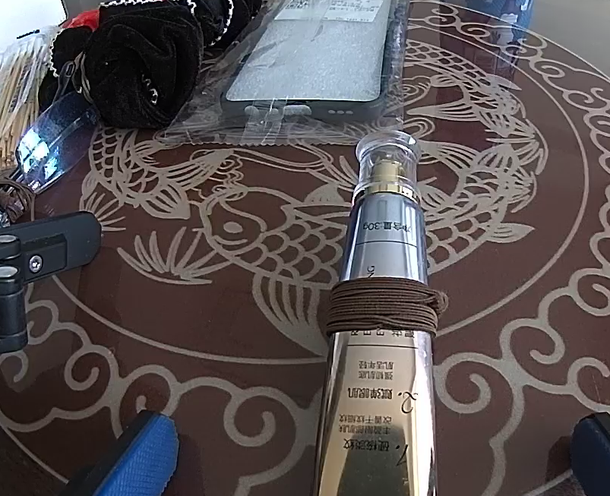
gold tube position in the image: (377, 430)
